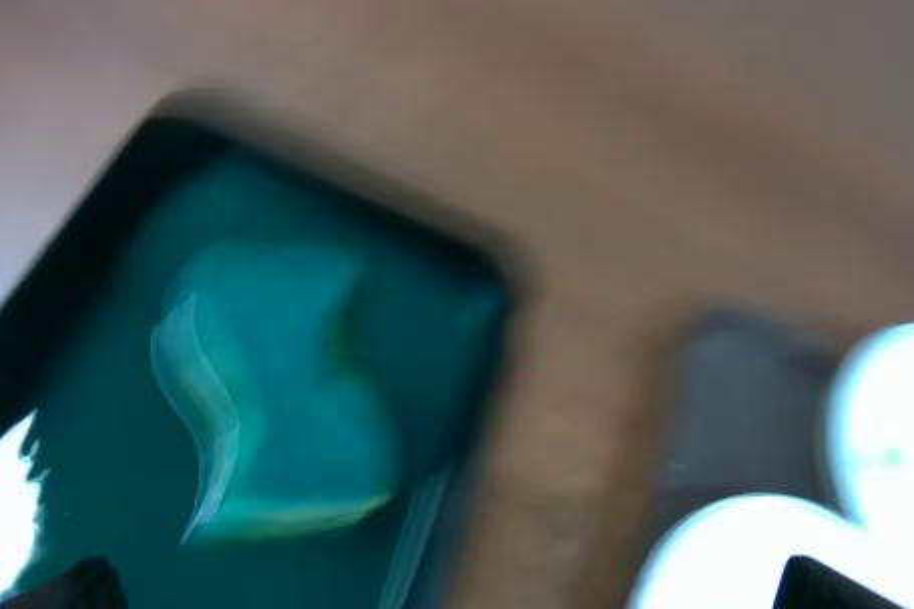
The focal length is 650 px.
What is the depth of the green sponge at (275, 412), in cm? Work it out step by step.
Actual size ~ 13.3 cm
Endpoints: (245, 243), (297, 534)
Size in the image = sqrt((297 - 245)**2 + (534 - 243)**2) = 296 px
Distance from the camera = focal length * actual size / size in the image = 650 * 13.3 / 296 = 29.2 cm
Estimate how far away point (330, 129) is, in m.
0.347
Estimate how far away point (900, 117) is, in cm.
49.6
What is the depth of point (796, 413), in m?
0.380
